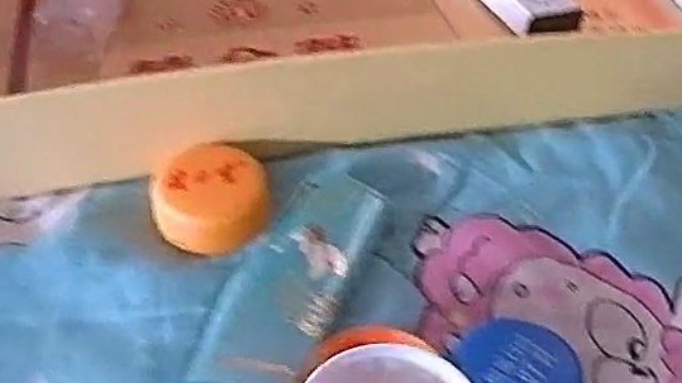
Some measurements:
width of the orange cap located at <208, 199>: 3.0 cm
the orange cap located at <208, 199> range from camera: 18.9 cm
